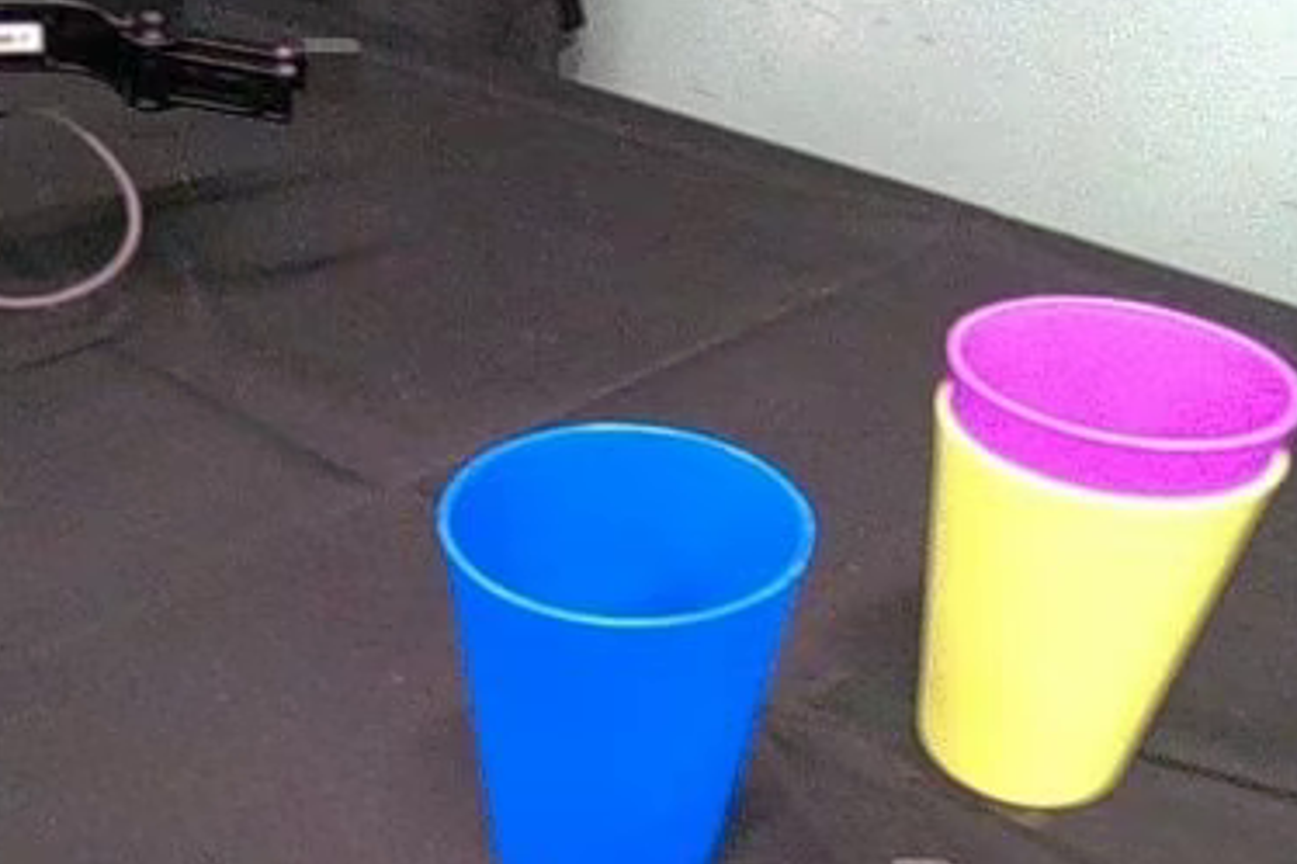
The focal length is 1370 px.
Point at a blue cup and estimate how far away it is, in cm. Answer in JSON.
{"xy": [629, 563], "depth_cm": 27.2}
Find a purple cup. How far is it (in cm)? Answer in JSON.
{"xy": [1107, 393], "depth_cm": 28.6}
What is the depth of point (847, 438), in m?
0.425
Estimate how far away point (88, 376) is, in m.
0.453
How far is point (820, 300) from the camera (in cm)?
51.5
